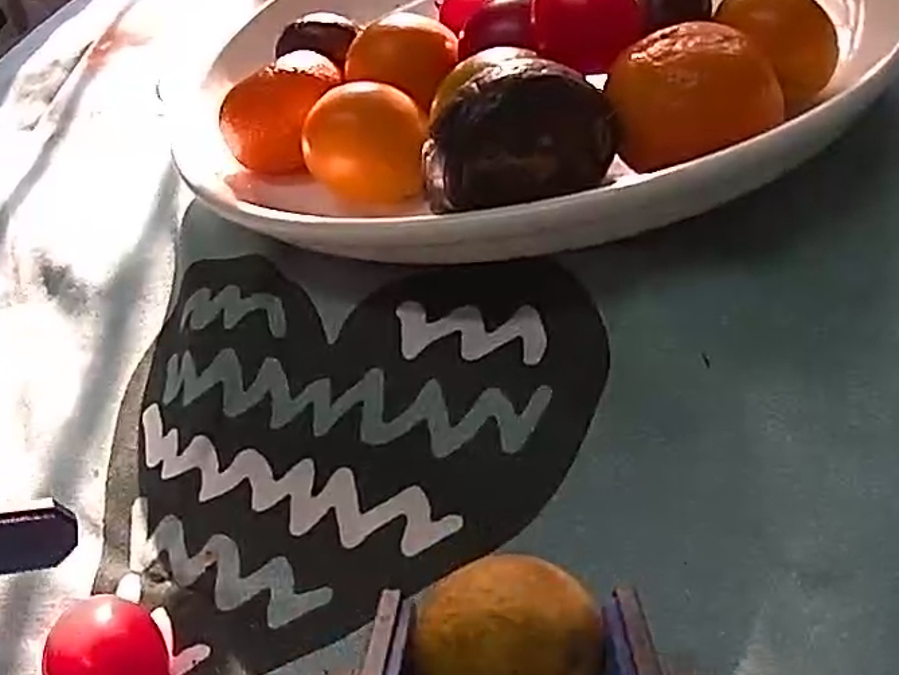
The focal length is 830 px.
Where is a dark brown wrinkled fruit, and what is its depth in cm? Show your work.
Location: (528, 133)
Endpoints: (424, 146), (611, 116)
Size in the image = √((611 − 424)² + (146 − 116)²) = 189 px
Actual size ≈ 4.3 cm
Depth = focal length × actual size ÷ size in the image = 830 × 4.3 ÷ 189 = 18.9 cm
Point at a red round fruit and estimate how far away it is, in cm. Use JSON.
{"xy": [104, 660], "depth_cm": 14.7}
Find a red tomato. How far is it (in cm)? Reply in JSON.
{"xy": [507, 18], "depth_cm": 22.6}
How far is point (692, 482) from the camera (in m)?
0.164
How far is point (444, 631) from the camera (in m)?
0.110
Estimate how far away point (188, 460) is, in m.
0.204
